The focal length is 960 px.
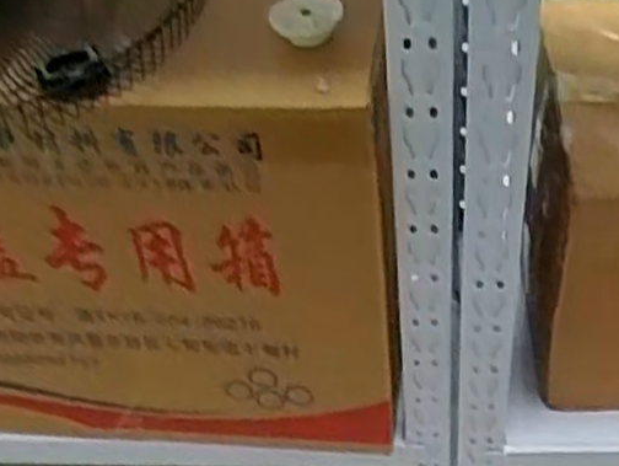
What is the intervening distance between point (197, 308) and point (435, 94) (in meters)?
0.341

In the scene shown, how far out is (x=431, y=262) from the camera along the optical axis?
0.861 metres

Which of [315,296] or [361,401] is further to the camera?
[361,401]

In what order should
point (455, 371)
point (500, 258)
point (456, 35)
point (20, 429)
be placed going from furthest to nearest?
point (20, 429), point (455, 371), point (500, 258), point (456, 35)

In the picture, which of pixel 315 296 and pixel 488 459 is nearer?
pixel 315 296

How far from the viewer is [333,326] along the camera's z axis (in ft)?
3.088

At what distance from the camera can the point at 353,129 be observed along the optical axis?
75.4 cm

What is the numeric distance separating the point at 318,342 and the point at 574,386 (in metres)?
0.350

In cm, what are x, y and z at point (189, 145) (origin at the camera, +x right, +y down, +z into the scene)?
(-9.7, -7.0, 80.2)

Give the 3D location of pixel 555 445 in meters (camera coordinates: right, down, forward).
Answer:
(0.271, 0.233, 1.024)

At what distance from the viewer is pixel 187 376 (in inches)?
40.21

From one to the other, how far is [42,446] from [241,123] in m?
0.576

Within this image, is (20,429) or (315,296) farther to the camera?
(20,429)

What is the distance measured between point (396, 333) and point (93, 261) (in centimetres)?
30.1

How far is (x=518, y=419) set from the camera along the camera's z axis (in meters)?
1.021

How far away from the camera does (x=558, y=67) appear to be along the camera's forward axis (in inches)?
41.17

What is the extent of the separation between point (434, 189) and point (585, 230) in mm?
183

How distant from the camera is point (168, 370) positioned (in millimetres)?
1020

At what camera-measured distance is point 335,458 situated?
1085 millimetres

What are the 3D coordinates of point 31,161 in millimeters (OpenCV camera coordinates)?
(-237, -59, 846)

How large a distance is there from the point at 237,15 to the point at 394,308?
1.031ft

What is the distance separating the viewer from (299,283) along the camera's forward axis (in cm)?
90.2

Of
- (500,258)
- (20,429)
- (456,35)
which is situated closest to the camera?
(456,35)
